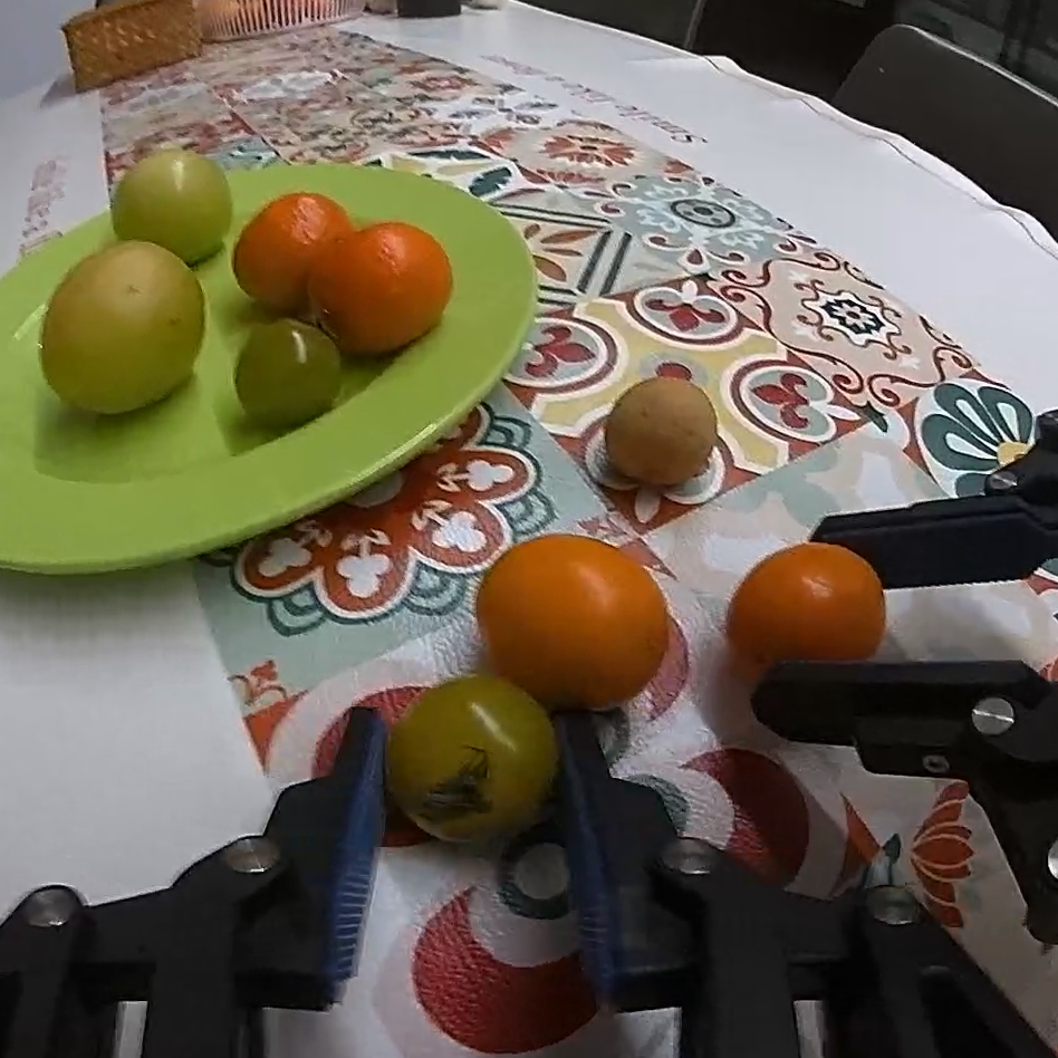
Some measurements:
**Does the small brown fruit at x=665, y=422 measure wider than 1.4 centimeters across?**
Yes.

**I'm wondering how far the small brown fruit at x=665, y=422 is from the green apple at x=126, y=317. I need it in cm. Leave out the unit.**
13.8

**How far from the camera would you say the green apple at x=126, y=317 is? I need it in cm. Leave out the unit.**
15.5

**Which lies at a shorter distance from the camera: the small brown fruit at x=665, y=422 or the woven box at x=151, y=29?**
small brown fruit

